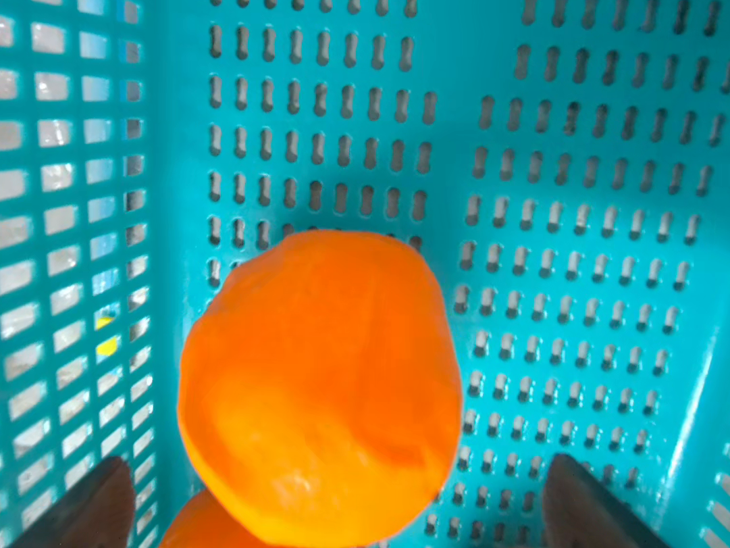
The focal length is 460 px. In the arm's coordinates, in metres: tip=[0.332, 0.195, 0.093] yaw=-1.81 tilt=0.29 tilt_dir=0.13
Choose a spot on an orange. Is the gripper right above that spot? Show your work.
Orange: pixel (318, 411)
Spot straight below the gripper: (341, 480)
Offset right in the picture: about -0.005 m
Offset up in the picture: about 0.013 m
Picture right, in the arm's axes = (cos(yaw), sin(yaw)) = (cos(-1.81), sin(-1.81)) = (-0.237, -0.972)
Picture up, in the arm's axes = (-sin(yaw), cos(yaw)) = (0.972, -0.237)
Move = offset right * picture right + offset up * picture up = -0.005 * (-0.237, -0.972) + 0.013 * (0.972, -0.237) = (0.014, 0.002) m
Target = tip + move = (0.332, 0.195) + (0.014, 0.002) = (0.346, 0.197) m
Length of the move = sqrt(0.014^2 + 0.002^2) = 0.014 m
Lined up (within 0.02 m)? 0.014 < 0.02, so yes
